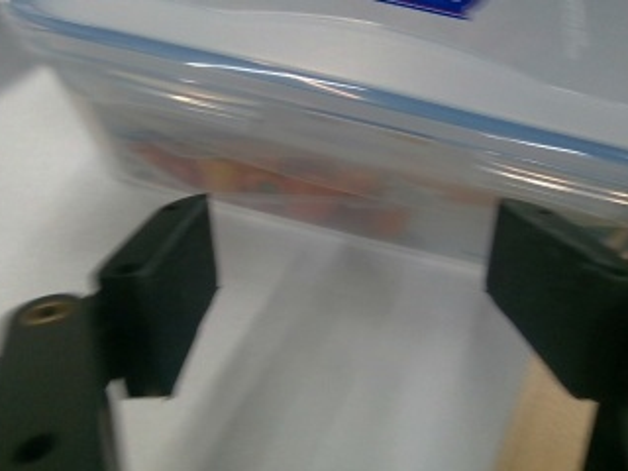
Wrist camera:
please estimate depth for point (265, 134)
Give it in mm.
116 mm.
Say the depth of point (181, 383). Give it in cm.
12.6 cm.
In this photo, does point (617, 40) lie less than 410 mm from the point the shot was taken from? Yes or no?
Yes.
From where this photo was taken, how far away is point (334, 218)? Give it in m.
0.153 m.
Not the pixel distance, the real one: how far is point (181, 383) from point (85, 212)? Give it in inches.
2.8 in.
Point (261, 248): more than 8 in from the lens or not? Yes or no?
No.
